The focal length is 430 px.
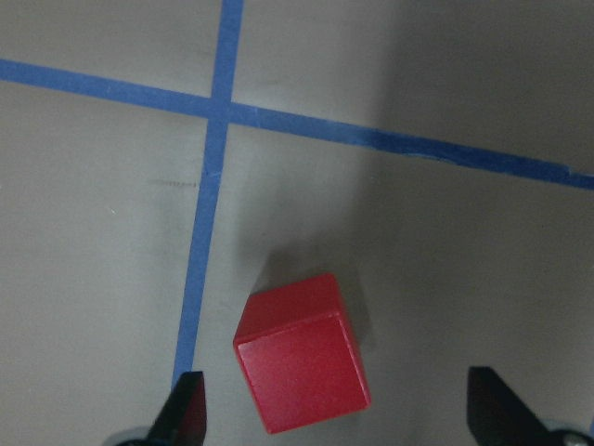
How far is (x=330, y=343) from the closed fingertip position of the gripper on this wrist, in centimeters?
2.2

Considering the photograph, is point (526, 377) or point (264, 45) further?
point (526, 377)

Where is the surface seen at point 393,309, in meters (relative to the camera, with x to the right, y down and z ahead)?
(0.050, 0.045, 0.228)

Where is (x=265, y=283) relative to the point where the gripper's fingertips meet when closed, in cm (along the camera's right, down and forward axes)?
(-3.0, -2.6, 6.6)

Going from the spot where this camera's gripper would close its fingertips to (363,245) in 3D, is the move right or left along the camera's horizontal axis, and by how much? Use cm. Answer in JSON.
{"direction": "right", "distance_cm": 2.0}

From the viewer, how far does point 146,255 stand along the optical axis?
0.223 meters

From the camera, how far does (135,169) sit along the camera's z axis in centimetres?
21.3

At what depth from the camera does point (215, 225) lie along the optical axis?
8.62 inches

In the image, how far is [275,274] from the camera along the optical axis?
0.225 metres

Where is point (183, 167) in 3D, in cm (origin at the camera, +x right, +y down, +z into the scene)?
(-5.7, -2.8, 21.3)

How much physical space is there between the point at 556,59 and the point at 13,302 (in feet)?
0.979

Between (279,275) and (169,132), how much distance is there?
9.0 centimetres

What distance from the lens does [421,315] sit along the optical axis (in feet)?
0.749

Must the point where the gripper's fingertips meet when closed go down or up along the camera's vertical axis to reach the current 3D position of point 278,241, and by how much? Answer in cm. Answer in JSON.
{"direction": "up", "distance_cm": 4.9}

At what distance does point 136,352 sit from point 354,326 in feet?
0.391

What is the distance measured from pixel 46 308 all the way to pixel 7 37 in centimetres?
13.6

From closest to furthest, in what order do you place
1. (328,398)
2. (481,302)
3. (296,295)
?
(328,398), (296,295), (481,302)

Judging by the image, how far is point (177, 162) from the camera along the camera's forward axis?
212 mm

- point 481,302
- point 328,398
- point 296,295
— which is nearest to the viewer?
point 328,398

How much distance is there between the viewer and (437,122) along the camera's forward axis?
20.5 centimetres

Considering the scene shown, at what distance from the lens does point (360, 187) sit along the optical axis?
8.40 inches

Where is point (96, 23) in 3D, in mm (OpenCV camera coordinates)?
(-94, -93, 198)

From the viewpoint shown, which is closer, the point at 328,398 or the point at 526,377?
the point at 328,398

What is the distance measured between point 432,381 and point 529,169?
0.123 metres

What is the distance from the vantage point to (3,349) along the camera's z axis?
236 mm

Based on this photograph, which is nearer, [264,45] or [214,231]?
[264,45]

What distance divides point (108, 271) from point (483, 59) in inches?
8.37
